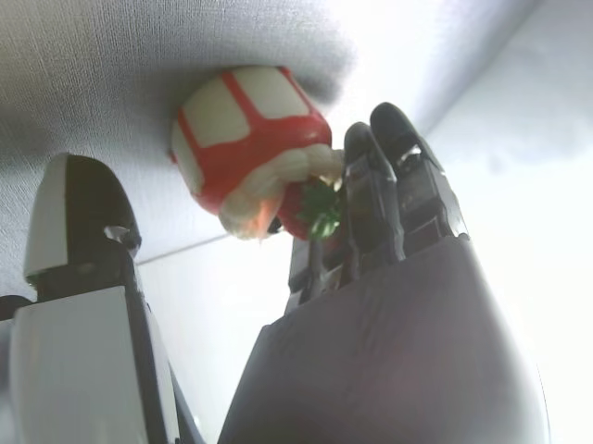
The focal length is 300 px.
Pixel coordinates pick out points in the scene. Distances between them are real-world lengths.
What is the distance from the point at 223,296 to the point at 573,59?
0.268 meters

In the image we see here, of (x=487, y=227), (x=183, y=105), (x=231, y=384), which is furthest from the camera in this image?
(x=487, y=227)

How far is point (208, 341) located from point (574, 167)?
258 millimetres

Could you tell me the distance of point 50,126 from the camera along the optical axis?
0.327 ft

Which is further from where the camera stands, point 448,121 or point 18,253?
point 448,121

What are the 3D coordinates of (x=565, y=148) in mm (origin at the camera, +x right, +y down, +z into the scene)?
(158, -56, 192)

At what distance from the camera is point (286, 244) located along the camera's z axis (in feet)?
0.822

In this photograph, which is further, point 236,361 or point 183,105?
point 236,361

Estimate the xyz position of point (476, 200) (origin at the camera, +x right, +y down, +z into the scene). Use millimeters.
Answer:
(133, -30, 254)

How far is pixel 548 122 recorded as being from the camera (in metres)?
0.196

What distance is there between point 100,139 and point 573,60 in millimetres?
256

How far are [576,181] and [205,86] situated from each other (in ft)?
0.735

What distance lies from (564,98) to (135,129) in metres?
0.239

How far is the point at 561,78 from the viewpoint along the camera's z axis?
0.611ft

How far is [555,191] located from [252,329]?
0.226 m

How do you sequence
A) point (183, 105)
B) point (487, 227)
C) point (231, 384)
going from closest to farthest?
point (183, 105) < point (231, 384) < point (487, 227)

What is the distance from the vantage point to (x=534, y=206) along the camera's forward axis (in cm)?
22.0

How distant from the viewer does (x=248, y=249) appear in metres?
0.238

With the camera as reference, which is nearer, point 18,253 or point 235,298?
point 18,253

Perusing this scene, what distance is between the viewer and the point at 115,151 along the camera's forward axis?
0.122m

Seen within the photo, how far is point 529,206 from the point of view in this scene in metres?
0.223

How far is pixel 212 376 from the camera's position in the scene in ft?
0.604

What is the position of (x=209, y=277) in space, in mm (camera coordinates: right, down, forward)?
(-75, 30, 215)
